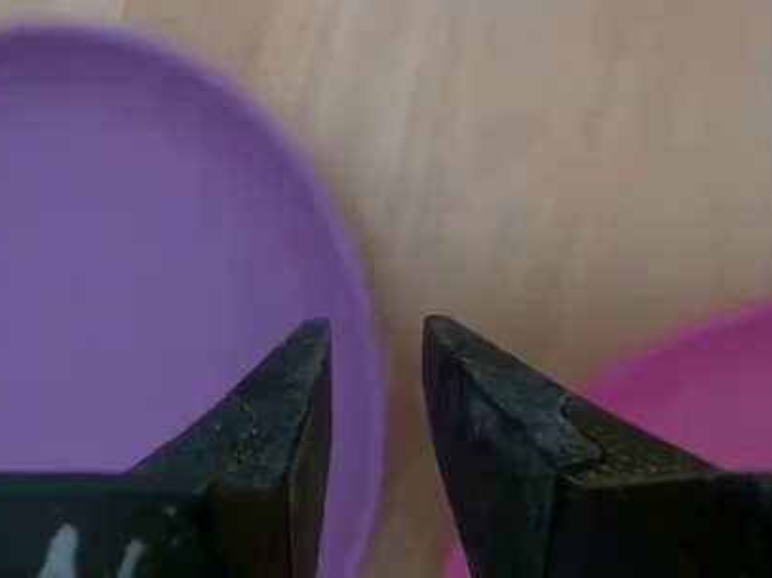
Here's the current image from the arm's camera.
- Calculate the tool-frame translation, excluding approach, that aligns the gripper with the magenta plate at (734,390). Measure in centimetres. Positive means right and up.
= 8, -2
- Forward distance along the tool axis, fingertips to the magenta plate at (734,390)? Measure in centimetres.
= 2
